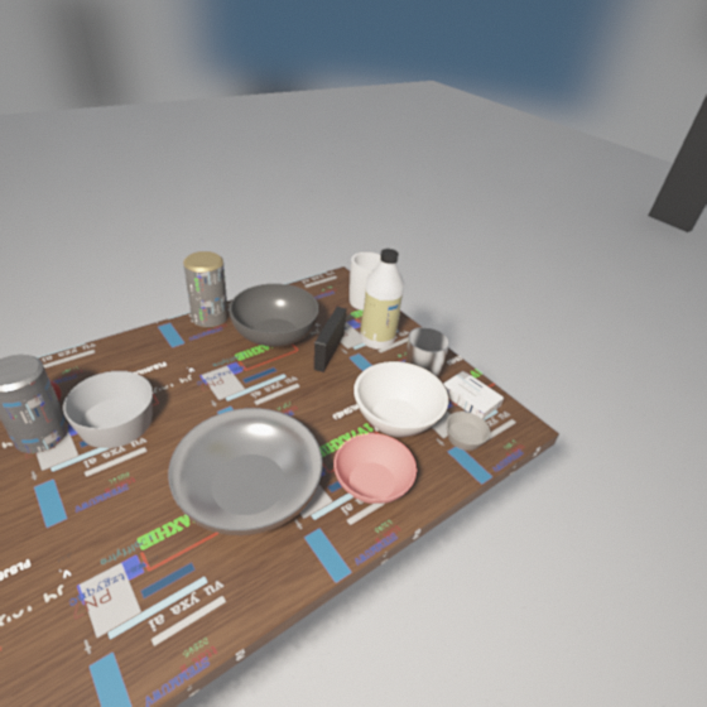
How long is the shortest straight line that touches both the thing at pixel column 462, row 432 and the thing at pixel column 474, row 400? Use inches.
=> Approx. 0.6 inches
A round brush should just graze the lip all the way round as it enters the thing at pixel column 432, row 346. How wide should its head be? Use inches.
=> Approx. 2.4 inches
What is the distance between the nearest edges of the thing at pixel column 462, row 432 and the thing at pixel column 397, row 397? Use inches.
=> Approx. 0.7 inches
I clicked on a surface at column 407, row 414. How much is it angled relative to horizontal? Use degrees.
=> Approx. 0°
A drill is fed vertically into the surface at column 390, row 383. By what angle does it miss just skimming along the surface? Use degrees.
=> Approx. 32°
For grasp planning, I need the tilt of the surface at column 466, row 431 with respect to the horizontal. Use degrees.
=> Approx. 1°
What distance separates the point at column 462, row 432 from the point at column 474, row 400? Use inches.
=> Approx. 2.4 inches
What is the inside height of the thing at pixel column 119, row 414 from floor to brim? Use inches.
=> Approx. 1.7 inches
